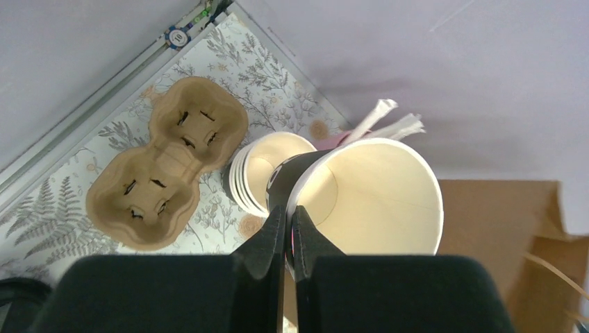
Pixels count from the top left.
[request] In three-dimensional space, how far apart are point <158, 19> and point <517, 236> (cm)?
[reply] 49.1 centimetres
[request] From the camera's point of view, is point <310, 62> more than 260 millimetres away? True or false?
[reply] true
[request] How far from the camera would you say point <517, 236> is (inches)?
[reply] 10.6 inches
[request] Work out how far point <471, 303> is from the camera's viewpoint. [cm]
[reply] 3.1 centimetres
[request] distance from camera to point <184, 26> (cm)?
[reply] 48.1 centimetres
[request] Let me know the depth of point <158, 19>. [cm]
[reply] 40.3 centimetres
